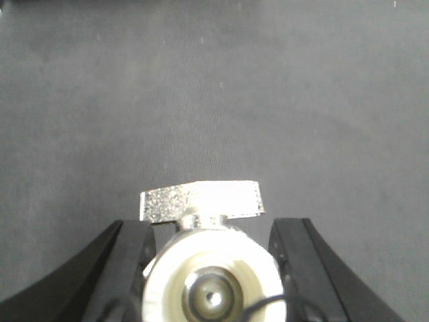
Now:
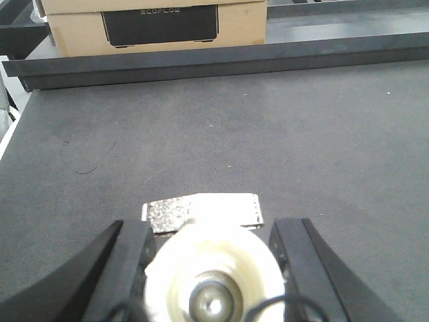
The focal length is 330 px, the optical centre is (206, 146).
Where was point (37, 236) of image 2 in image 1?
[25, 155]
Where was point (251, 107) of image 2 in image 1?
[246, 20]
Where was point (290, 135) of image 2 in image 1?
[287, 50]
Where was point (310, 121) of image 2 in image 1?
[309, 34]
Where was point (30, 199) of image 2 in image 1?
[13, 119]
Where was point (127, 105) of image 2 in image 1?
[110, 17]
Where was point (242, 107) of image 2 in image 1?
[236, 20]
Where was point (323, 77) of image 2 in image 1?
out of view
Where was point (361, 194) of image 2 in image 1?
[357, 111]
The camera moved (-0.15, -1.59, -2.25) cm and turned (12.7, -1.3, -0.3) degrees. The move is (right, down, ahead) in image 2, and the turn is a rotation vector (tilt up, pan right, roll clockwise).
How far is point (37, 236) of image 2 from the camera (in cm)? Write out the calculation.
Match in image 1: (25, 155)
Lens distortion: small
Without the rotation = (25, 155) rotated by (-12.7, 1.3, 0.3) degrees = (29, 228)
Disparity in x = 29 - 37 = -8 px, too small to triangulate
Depth by eye ≈ 52.4 cm
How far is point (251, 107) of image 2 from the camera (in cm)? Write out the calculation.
Match in image 1: (246, 20)
Lens distortion: small
Without the rotation = (246, 20) rotated by (-12.7, 1.3, 0.3) degrees = (252, 98)
Disparity in y = 98 - 107 = -9 px, too small to triangulate
Depth by eye ≈ 73.8 cm
